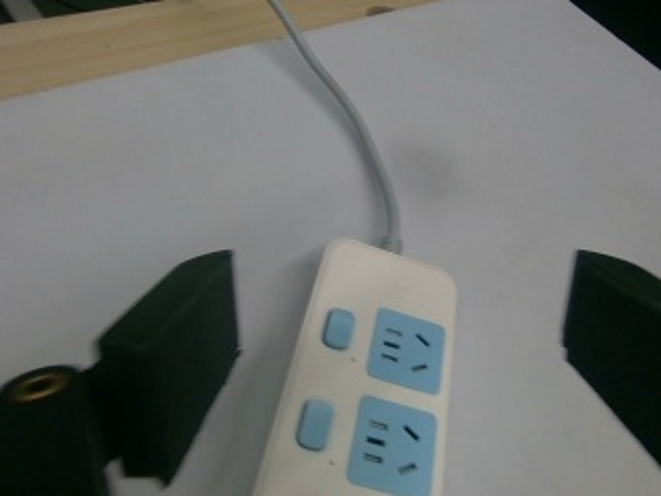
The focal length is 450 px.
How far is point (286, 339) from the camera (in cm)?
22.1
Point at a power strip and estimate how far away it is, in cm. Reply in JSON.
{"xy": [356, 443], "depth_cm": 17.6}
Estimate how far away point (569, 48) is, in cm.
46.3
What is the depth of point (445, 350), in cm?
20.8
